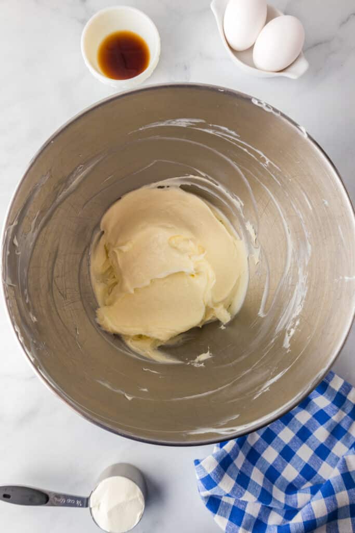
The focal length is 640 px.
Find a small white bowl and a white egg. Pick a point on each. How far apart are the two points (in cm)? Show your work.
Small white bowl: at (119, 24), depth ≈ 60.3 cm
White egg: at (278, 43), depth ≈ 56.8 cm
Offset across the image ≈ 14.7 cm
Depth offset = 60.3 - 56.8 = 3.5 cm
Straight-line distance = √(offset across the image² + depth offset²) = √(14.7² + 3.5²) = 15.1 cm
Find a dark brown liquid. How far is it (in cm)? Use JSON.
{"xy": [123, 55], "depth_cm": 61.1}
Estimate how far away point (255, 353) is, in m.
0.566
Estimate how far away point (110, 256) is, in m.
0.595
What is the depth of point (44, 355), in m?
0.517
